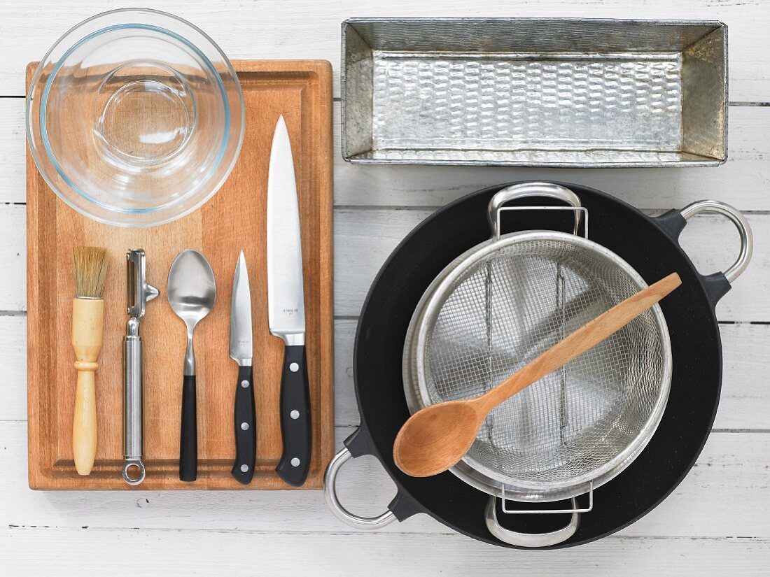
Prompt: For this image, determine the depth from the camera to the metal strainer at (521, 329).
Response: 80.1 cm

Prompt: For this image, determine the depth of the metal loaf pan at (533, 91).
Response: 82.8 cm

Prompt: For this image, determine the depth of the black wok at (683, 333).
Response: 79.1 cm

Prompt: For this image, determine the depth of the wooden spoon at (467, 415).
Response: 74.4 cm

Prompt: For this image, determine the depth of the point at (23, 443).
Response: 84.8 cm

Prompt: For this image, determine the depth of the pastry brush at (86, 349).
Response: 80.0 cm

